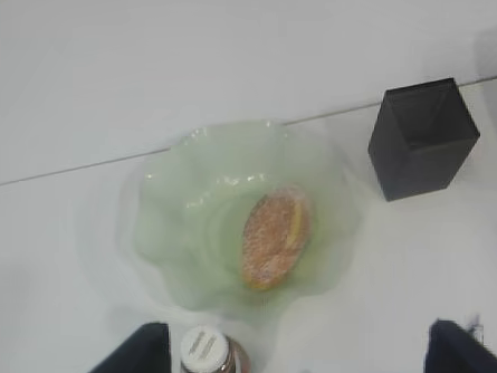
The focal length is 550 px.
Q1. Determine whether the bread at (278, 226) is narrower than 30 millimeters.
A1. no

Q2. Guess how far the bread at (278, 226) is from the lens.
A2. 51.6 centimeters

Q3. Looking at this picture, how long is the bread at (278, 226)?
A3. 11.0 centimeters

